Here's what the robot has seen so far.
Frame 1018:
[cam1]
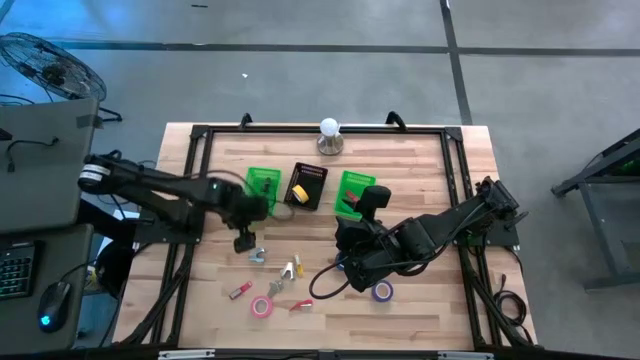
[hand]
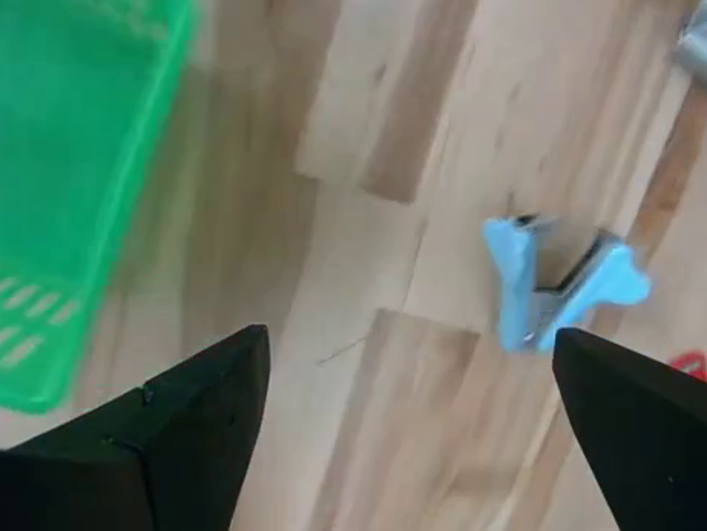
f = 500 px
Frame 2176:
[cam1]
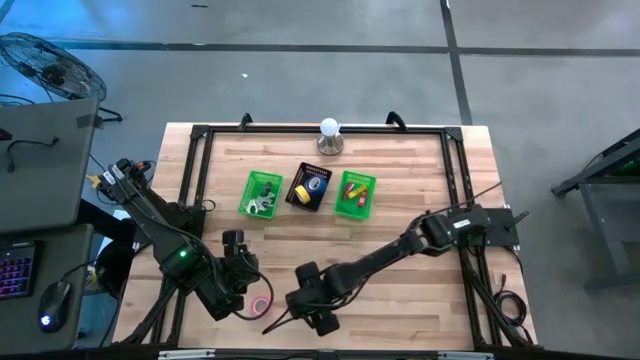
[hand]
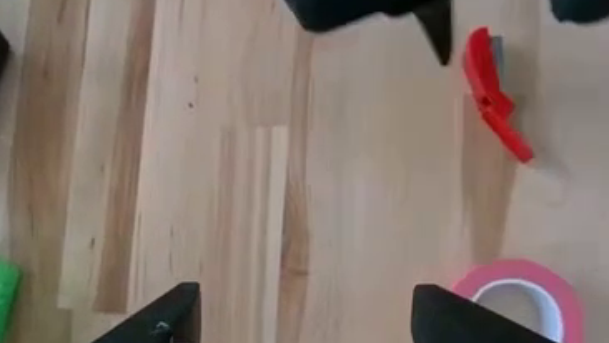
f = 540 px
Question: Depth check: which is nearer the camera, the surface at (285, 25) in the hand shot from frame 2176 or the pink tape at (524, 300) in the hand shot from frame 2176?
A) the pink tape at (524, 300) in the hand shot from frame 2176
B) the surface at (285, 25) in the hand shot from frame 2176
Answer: A) the pink tape at (524, 300) in the hand shot from frame 2176

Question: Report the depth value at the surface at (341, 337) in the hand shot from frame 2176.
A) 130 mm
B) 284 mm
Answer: B) 284 mm

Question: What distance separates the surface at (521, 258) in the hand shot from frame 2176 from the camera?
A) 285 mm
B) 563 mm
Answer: A) 285 mm

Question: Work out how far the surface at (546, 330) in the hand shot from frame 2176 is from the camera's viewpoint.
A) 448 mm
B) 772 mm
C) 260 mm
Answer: C) 260 mm

